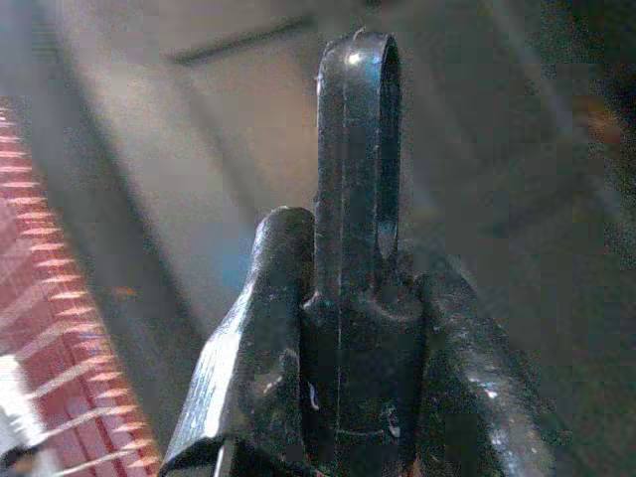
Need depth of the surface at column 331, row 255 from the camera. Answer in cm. 6.4 cm or so.
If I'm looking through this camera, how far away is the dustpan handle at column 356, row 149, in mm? It's about 62 mm away.
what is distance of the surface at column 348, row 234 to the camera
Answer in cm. Maybe 6.3 cm.
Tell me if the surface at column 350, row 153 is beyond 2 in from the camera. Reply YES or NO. YES
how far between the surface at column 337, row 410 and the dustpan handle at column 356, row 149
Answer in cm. The distance is about 4.4 cm.
